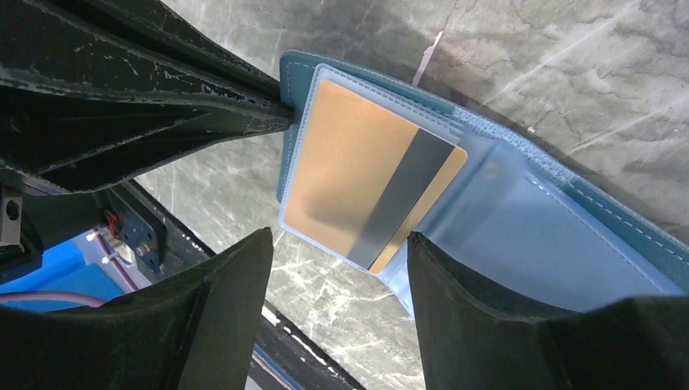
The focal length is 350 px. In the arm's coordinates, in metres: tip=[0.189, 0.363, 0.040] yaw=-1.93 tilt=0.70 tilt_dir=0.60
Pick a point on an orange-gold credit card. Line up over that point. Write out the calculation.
Orange-gold credit card: pixel (376, 170)
Where the gripper would land: (348, 228)
Offset right in the picture ~ 0.015 m
Offset up in the picture ~ 0.032 m
Picture right, in the arm's axes = (cos(yaw), sin(yaw)) = (cos(-1.93), sin(-1.93)) = (-0.352, -0.936)
Picture up, in the arm's axes = (-sin(yaw), cos(yaw)) = (0.936, -0.352)
Move = offset right * picture right + offset up * picture up = 0.015 * (-0.352, -0.936) + 0.032 * (0.936, -0.352) = (0.025, -0.025) m
Goal = tip + move = (0.189, 0.363) + (0.025, -0.025) = (0.214, 0.338) m
Distance to move = sqrt(0.025**2 + (-0.025)**2) = 0.035 m
Lined up before the move (within 0.02 m)? 0.035 >= 0.02, so no
